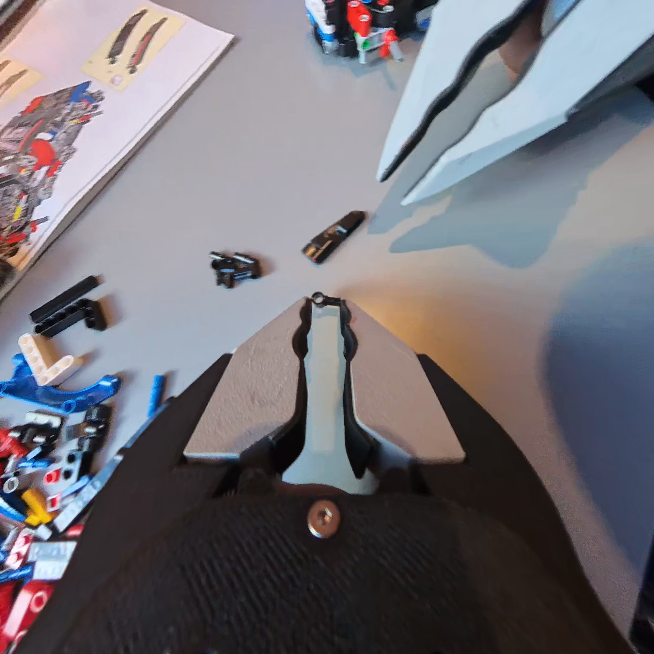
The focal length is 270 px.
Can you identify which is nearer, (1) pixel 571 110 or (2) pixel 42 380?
(1) pixel 571 110

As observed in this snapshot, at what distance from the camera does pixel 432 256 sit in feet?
0.540

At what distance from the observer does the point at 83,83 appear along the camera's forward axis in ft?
0.753

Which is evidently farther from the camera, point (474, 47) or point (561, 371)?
point (561, 371)

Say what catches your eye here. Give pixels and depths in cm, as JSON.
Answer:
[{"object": "small black pin", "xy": [324, 300], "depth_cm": 15.1}]

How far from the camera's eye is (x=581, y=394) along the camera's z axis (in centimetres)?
13.9

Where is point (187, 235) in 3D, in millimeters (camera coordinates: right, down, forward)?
(-95, -62, 187)

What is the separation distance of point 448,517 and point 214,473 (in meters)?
0.048

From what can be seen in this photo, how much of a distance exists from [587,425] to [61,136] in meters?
0.401

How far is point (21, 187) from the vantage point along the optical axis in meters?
0.207

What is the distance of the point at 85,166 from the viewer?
207mm

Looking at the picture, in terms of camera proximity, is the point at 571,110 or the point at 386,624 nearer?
the point at 386,624

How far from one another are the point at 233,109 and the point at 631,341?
294mm

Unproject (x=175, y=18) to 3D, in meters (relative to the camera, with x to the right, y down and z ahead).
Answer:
(-0.130, -0.266, 0.236)

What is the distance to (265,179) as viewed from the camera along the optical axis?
191 mm

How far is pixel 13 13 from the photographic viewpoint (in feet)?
0.881

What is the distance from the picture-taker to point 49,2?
0.258 meters

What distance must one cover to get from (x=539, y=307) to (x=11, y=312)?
0.335 meters
